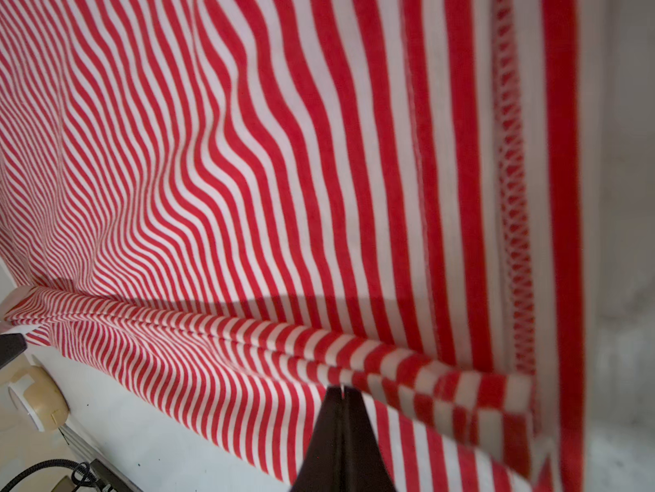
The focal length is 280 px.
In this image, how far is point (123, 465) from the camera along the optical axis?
0.428 meters

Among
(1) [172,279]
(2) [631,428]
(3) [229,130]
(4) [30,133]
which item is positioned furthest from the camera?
(4) [30,133]

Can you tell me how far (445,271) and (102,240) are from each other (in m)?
0.203

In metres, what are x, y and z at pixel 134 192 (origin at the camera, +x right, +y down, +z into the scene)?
(-0.097, -0.025, 0.143)

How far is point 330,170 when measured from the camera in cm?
8.0

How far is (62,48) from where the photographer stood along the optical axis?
135 mm

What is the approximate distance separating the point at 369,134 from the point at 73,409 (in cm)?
65.8

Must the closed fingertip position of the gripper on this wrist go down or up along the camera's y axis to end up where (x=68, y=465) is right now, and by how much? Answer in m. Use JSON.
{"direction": "down", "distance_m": 0.313}

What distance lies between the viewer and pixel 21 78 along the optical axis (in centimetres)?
16.8

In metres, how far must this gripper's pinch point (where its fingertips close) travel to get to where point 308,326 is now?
0.025

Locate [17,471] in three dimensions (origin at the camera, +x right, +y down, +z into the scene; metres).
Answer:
(-0.632, 0.430, 0.607)

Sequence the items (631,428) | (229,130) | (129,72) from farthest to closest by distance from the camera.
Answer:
(129,72) → (229,130) → (631,428)

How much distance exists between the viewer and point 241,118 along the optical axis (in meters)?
0.091

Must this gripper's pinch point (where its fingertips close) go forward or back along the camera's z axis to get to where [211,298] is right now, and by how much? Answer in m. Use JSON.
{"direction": "forward", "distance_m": 0.042}

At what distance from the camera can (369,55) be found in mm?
64

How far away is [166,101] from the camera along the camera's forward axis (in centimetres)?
11.0

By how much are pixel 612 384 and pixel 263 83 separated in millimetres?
116

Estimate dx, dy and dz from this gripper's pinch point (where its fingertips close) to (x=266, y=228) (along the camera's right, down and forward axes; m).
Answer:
(-0.026, -0.054, 0.007)

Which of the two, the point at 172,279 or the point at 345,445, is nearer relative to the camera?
the point at 345,445

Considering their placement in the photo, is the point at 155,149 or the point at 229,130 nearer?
the point at 229,130

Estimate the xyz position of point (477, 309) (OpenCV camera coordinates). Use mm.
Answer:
(40, 16, 71)

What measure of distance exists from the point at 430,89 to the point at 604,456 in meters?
0.097

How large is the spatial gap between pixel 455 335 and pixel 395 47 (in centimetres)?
7.1

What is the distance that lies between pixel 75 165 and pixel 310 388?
18.1 cm

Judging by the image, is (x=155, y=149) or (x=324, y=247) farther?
(x=155, y=149)

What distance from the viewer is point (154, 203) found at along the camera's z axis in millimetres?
135

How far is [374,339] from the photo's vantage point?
9.3 centimetres
